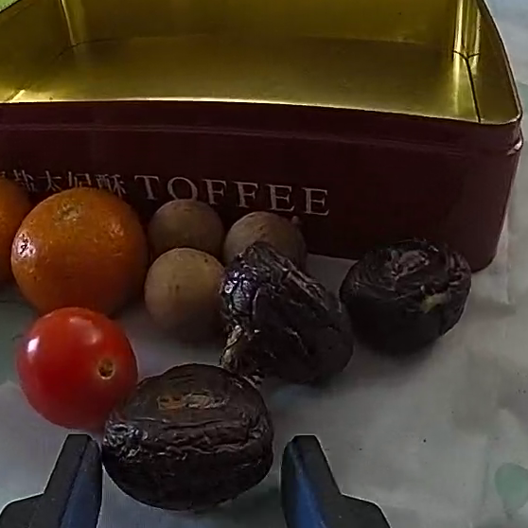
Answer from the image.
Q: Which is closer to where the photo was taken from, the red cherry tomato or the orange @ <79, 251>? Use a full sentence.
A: Between the red cherry tomato and the orange @ <79, 251>, the one closer to the camera is the red cherry tomato.
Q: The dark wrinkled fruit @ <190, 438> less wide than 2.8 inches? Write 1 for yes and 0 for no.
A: 1
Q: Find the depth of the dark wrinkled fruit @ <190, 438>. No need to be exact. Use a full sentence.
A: The camera sees the dark wrinkled fruit @ <190, 438> at a depth of 4 inches.
